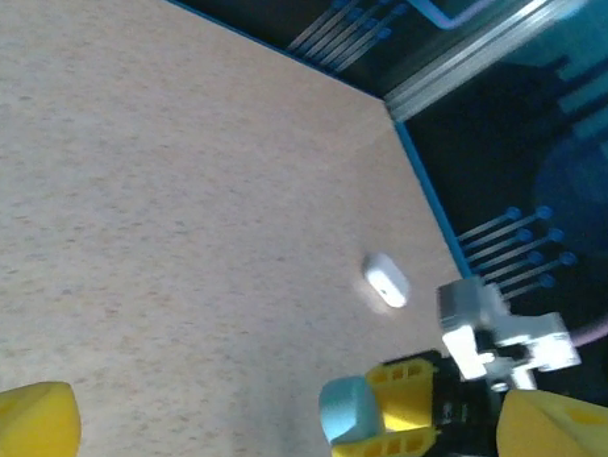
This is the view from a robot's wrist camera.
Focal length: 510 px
Query: I want to know how far the spot at (17,188) is from the camera. (Unit: m) Number only.
Result: 0.297
Query: I want to know how far the spot at (298,254) is from the camera. (Unit: m) Number only.
Result: 0.480
Query: I want to know how far the spot at (495,252) is from the camera. (Unit: m) Number only.
Result: 0.799
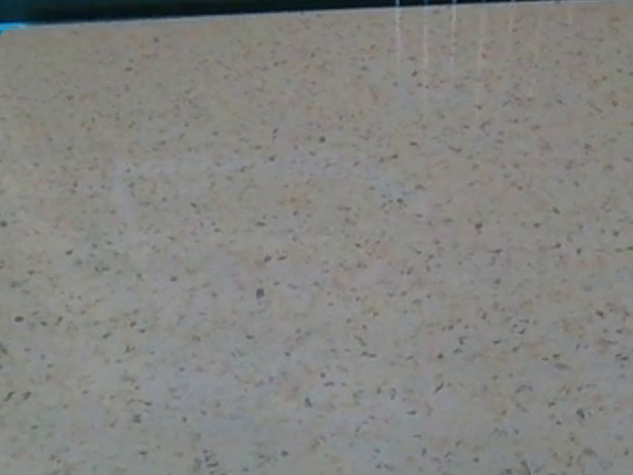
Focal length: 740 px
Query: I want to know how far the spot at (313,404) is from the camera. (Unit: m) Number only.
Result: 0.250
Query: I want to know how far the spot at (157,117) is from the camera. (Unit: m) Number only.
Result: 0.401
Query: I want to know how far the spot at (134,472) is from the camera. (Unit: m) Number only.
Result: 0.237
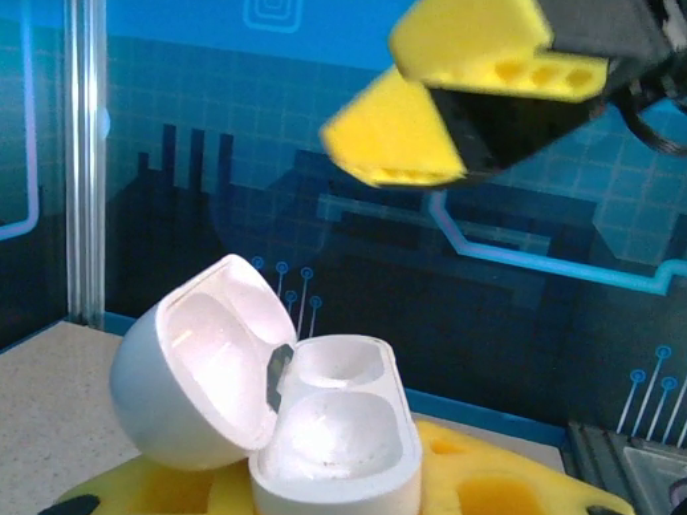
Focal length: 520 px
Query: I want to know how far the spot at (303,297) is from the camera. (Unit: m) Number only.
Result: 0.728
Query: I want to know how far the spot at (337,44) is from the camera. (Unit: m) Number only.
Result: 0.627
Query: I want to know how far the spot at (486,490) is from the camera. (Unit: m) Number only.
Result: 0.074
